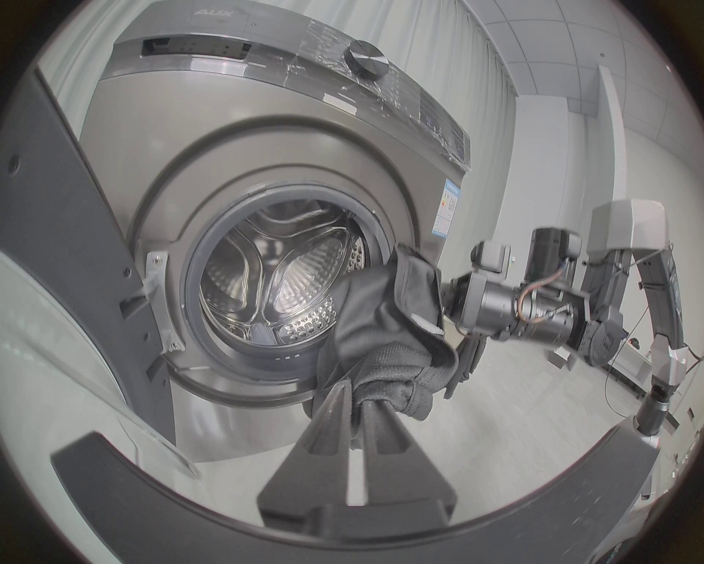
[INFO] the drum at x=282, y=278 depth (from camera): 53.3 cm
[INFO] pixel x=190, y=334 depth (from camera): 19.0 cm
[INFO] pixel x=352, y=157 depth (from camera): 21.7 cm
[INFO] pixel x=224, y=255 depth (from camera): 42.4 cm
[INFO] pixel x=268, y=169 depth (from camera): 17.6 cm
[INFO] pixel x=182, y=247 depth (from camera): 15.7 cm
